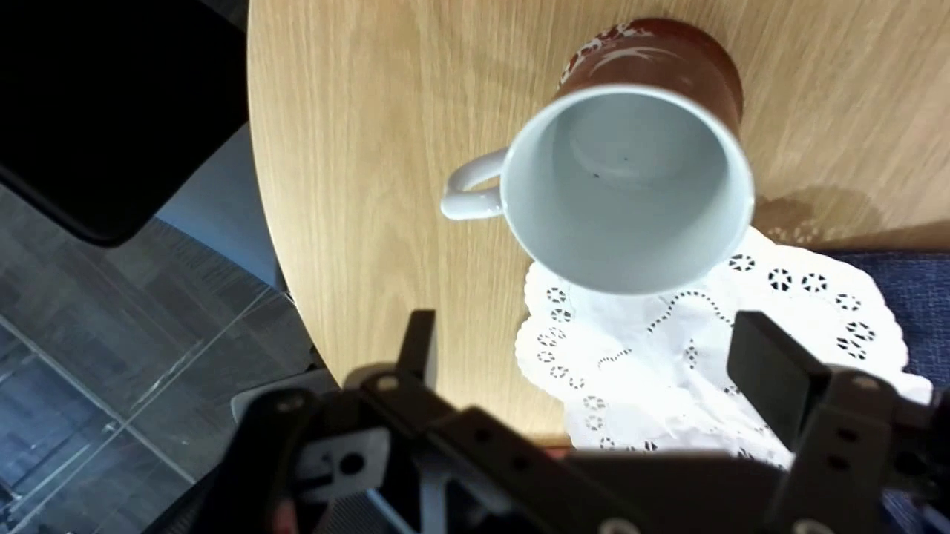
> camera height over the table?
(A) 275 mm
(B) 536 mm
(A) 275 mm
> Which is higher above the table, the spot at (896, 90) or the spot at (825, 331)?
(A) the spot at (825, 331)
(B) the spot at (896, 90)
(A) the spot at (825, 331)
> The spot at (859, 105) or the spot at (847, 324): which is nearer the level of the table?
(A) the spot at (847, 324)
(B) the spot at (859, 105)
(B) the spot at (859, 105)
